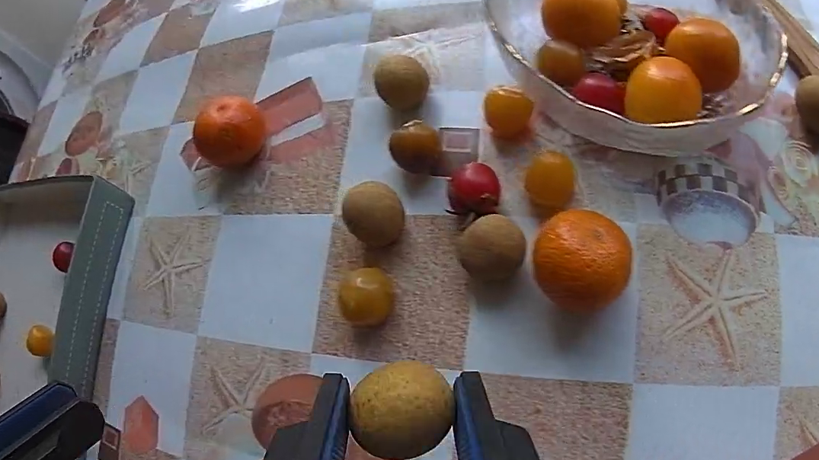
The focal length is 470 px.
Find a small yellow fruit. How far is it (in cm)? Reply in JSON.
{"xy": [403, 409], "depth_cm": 10.5}
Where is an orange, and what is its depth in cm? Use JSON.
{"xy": [581, 250], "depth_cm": 14.6}
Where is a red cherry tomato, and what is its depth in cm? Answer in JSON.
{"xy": [593, 89], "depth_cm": 16.7}
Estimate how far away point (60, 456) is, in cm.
12.7
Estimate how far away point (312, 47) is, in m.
0.25
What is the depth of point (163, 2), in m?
0.33
